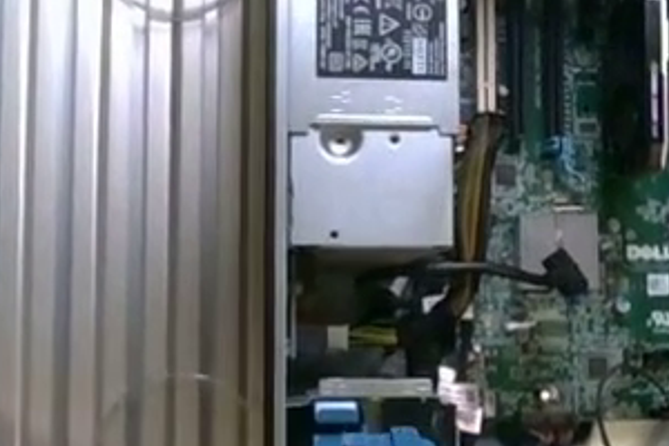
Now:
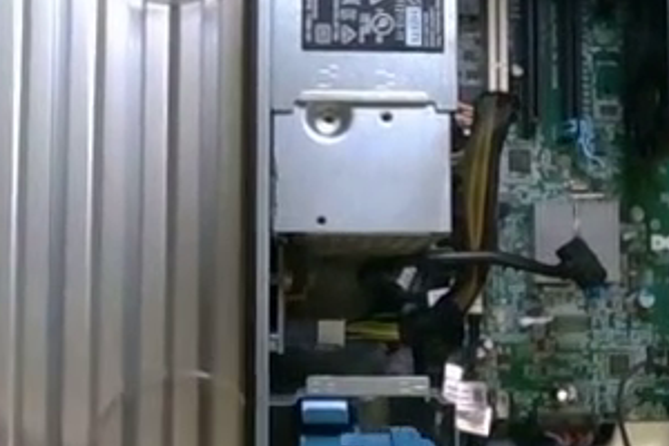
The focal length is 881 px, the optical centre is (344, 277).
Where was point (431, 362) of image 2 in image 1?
[423, 364]
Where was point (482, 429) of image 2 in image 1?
[474, 428]
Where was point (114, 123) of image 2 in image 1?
[118, 137]
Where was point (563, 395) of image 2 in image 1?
[545, 395]
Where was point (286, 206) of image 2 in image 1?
[301, 221]
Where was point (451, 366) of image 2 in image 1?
[444, 369]
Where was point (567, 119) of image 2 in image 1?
[550, 136]
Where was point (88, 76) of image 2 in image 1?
[92, 90]
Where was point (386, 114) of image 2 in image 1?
[395, 137]
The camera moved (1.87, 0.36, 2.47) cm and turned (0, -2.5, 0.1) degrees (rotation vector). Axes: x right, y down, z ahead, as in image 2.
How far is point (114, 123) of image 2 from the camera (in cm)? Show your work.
Match in image 1: (118, 137)
Lens distortion: small
Corrected for the turn = (118, 137) rotated by (0, 2.5, -0.1) degrees = (158, 139)
Parallax in x = 158 − 114 = 44 px
Pixels from centre = 158 − 344 = -186 px
Depth = (focal length × move right − pixels from centre × move ahead) ÷ parallax = (881 × 1.87 − (-186) × 2.47) ÷ 44 = (1647.47 − (-459.42)) ÷ 44 = 2106.89 ÷ 44 = 47.9 cm
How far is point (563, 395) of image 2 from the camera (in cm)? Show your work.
Match in image 1: (545, 395)
Lens distortion: small
Corrected for the turn = (545, 395) rotated by (0, 2.5, -0.1) degrees = (586, 396)
Parallax in x = 586 − 563 = 23 px
Pixels from centre = 586 − 344 = 242 px
Depth = (focal length × move right − pixels from centre × move ahead) ÷ parallax = (881 × 1.87 − 242 × 2.47) ÷ 23 = (1647.47 − 597.74) ÷ 23 = 1049.73 ÷ 23 = 45.6 cm
